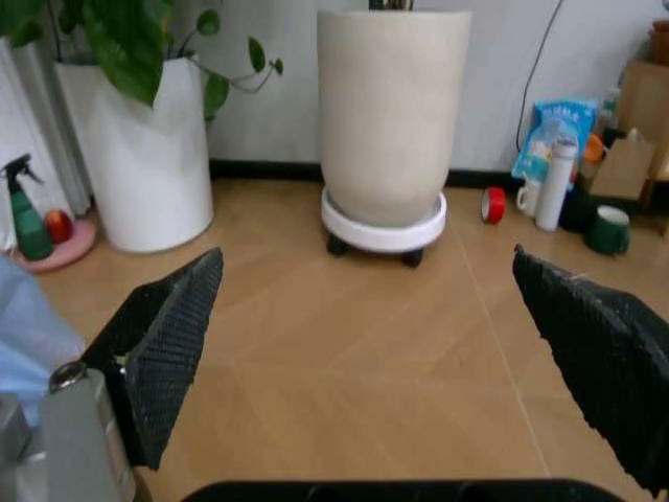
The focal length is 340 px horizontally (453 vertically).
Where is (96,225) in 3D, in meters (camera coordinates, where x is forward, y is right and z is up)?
(1.178, -0.828, 0.077)

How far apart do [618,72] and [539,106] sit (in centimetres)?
28.3

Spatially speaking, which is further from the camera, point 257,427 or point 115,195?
point 115,195

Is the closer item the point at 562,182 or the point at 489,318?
the point at 489,318

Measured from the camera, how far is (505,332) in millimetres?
825

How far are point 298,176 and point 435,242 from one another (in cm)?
63.2

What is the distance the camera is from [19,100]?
0.951 metres

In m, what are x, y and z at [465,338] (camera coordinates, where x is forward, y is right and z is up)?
(0.809, 0.319, -0.150)

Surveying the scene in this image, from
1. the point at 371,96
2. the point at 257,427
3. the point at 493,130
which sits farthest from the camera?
the point at 493,130

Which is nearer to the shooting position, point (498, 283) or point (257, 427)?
point (257, 427)

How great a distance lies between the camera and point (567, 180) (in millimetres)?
1091

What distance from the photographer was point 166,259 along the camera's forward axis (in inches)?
40.37

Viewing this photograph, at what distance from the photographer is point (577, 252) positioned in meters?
1.074

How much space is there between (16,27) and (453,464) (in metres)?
1.008

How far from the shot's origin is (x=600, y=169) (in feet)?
3.496

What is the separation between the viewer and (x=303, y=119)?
1379mm

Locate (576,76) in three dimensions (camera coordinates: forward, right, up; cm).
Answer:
(123.3, 89.9, 49.0)

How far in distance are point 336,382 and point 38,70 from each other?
1.128 metres

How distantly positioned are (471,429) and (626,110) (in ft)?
3.719

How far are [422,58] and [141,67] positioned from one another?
2.137 ft

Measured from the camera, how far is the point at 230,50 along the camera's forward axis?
4.307ft

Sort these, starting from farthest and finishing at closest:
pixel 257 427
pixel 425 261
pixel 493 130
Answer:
pixel 493 130 → pixel 425 261 → pixel 257 427

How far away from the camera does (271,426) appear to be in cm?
64.2
